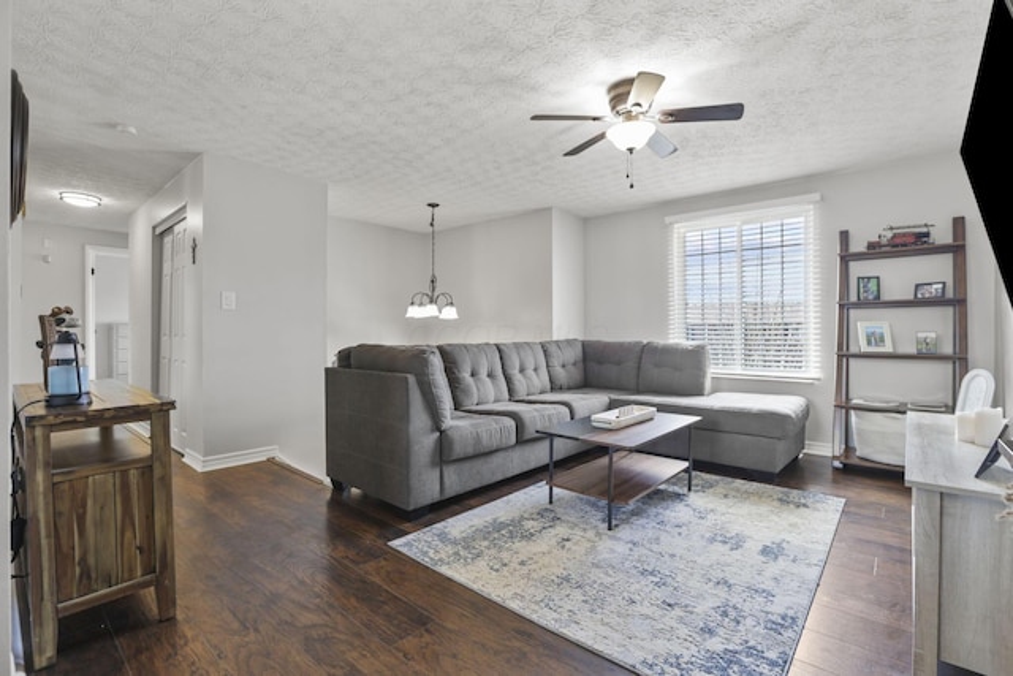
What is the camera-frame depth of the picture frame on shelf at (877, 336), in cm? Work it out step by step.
Edges: (857, 337), (891, 337)
Actual span across the view ~ 26.4 cm
Apparent span = 891 - 857 = 34 px
Focal length ~ 480 px
Distance from the camera = focal length * actual span / apparent span = 480 * 26.4 / 34 = 372.7 cm
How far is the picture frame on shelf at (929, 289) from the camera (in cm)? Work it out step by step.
Edges: (913, 292), (946, 289)
Actual span across the view ~ 24.5 cm
Apparent span = sqrt((946 - 913)**2 + (292 - 289)**2) = 33 px
Distance from the camera = focal length * actual span / apparent span = 480 * 24.5 / 33 = 356.4 cm
